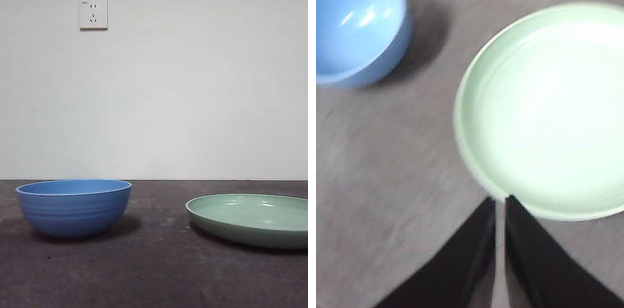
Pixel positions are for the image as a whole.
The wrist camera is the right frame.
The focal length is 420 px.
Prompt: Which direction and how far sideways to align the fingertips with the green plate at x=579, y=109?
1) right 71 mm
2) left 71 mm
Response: 1

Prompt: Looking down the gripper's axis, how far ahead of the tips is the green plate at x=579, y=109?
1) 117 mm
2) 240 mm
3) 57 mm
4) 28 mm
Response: 2

